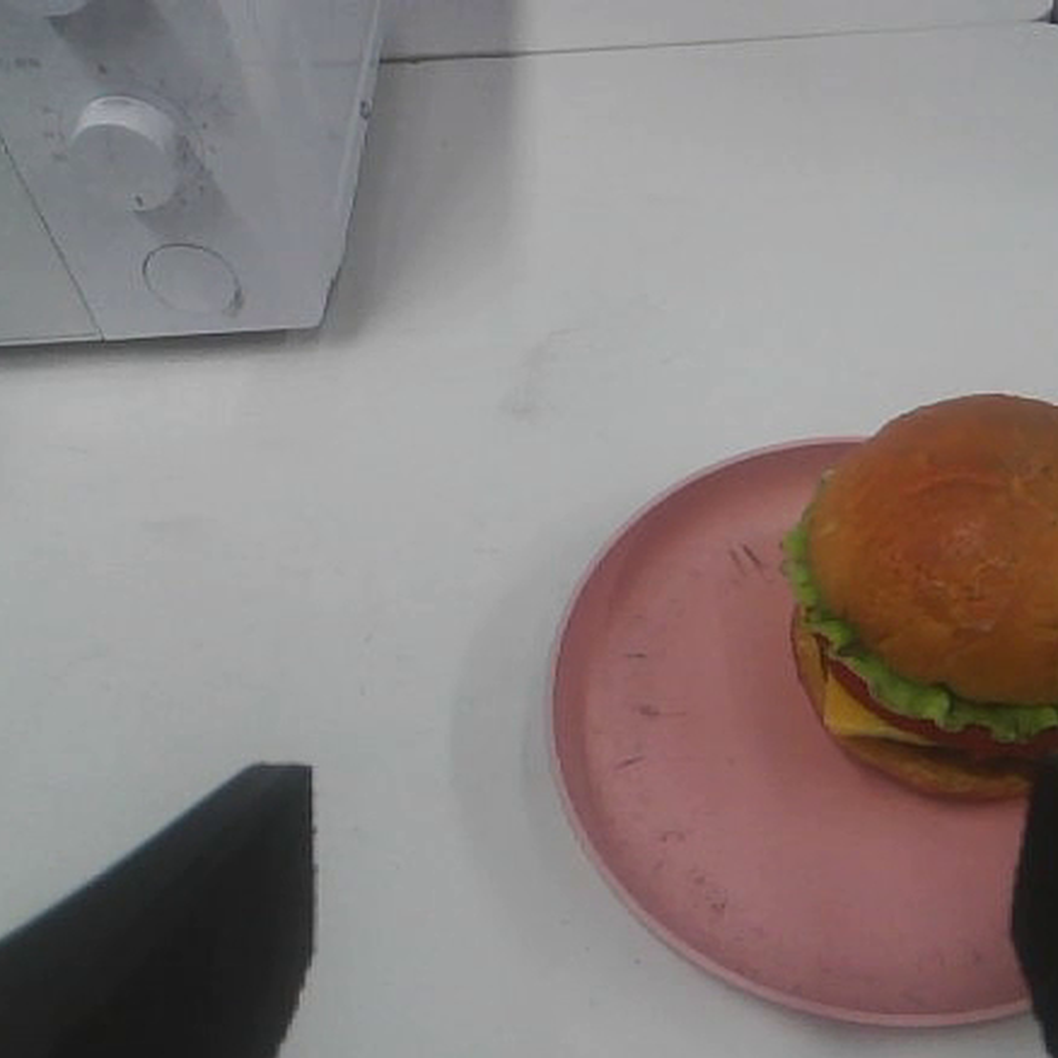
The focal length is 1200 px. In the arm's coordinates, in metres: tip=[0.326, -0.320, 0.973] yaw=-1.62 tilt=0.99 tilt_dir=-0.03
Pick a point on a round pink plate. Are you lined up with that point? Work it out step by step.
Round pink plate: pixel (692, 795)
Going straight down, the gripper lands: below the picture
Error right in the picture: about 0.007 m
Error up in the picture: about 0.108 m
Picture right, in the arm's axes = (cos(yaw), sin(yaw)) = (cos(-1.62), sin(-1.62)) = (-0.049, -0.999)
Picture up, in the arm's axes = (-sin(yaw), cos(yaw)) = (0.999, -0.049)
Move = error right * picture right + error up * picture up = 0.007 * (-0.049, -0.999) + 0.108 * (0.999, -0.049) = (0.108, -0.012) m
Goal = tip + move = (0.326, -0.320) + (0.108, -0.012) = (0.434, -0.332) m
Distance to move = sqrt(0.108^2 + (-0.012)^2) = 0.109 m
Lined up (within 0.02 m)? 0.109 >= 0.02, so no
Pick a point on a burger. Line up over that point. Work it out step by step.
Burger: pixel (993, 583)
Going straight down, the gripper lands: below the picture
Error right in the picture: about 0.087 m
Error up in the picture: about 0.129 m
Picture right, in the arm's axes = (cos(yaw), sin(yaw)) = (cos(-1.62), sin(-1.62)) = (-0.049, -0.999)
Picture up, in the arm's axes = (-sin(yaw), cos(yaw)) = (0.999, -0.049)
Move = error right * picture right + error up * picture up = 0.087 * (-0.049, -0.999) + 0.129 * (0.999, -0.049) = (0.125, -0.093) m
Goal = tip + move = (0.326, -0.320) + (0.125, -0.093) = (0.451, -0.413) m
Distance to move = sqrt(0.125^2 + (-0.093)^2) = 0.156 m
Lined up to begin with (within 0.02 m)? 0.156 >= 0.02, so no
